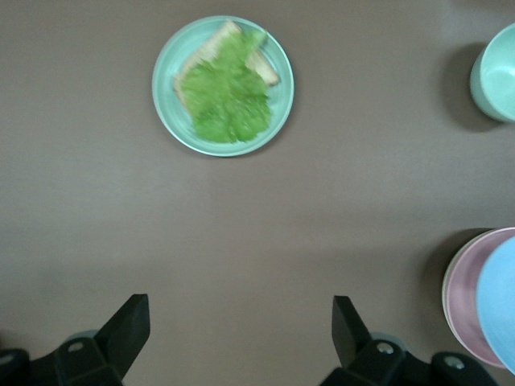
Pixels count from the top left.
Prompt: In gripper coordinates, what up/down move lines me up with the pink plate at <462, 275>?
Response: down: 69 mm

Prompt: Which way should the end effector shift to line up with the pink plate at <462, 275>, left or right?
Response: right

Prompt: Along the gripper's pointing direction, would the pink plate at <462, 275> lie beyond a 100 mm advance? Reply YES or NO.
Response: YES

